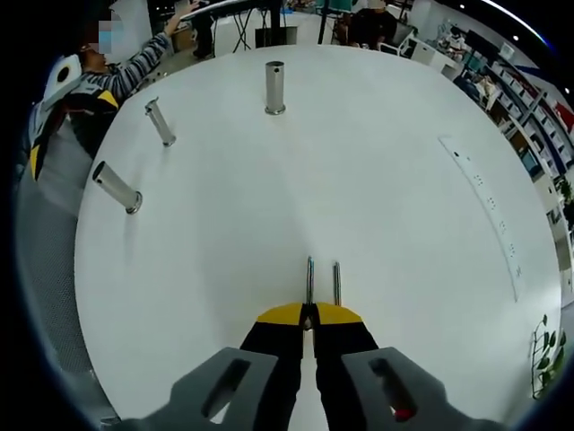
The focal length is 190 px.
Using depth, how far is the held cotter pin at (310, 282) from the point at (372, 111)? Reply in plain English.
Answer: The distance is about 235 mm.
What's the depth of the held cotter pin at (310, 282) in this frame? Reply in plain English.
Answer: The depth is 130 mm.
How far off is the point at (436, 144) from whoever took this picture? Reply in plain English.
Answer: It's roughly 210 mm from the lens.
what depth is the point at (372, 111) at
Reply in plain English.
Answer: I'd say 221 mm.
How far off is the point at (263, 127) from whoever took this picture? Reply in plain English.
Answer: Looks like 192 mm.
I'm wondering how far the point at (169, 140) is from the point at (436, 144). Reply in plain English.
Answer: Approximately 359 mm.
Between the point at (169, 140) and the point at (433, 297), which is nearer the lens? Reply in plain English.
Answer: It looks like the point at (433, 297) is nearer.
